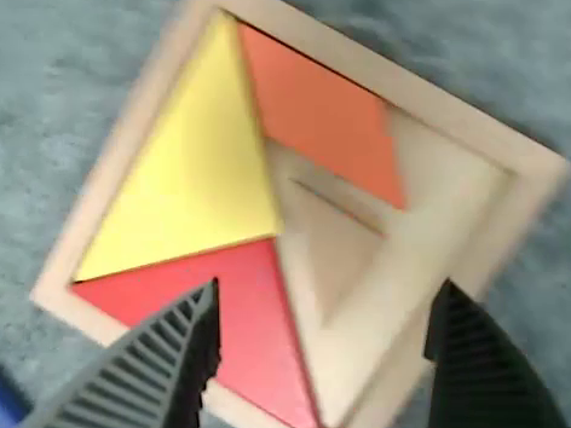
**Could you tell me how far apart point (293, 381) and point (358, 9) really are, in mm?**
117 mm.

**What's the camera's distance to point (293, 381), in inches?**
6.8 in.

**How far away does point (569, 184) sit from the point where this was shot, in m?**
0.165 m.

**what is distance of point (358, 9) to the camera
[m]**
0.167 m.

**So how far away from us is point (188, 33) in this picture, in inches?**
6.5 in.

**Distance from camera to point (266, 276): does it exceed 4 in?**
Yes.

